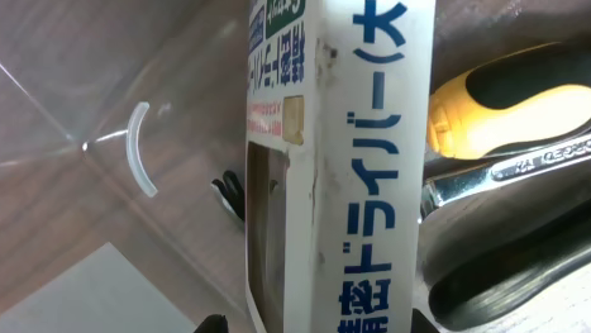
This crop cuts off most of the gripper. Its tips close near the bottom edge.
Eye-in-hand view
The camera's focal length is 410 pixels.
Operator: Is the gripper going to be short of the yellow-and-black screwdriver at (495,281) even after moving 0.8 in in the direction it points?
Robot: yes
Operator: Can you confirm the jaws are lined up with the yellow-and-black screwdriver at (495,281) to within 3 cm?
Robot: no
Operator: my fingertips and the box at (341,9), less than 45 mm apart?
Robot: no
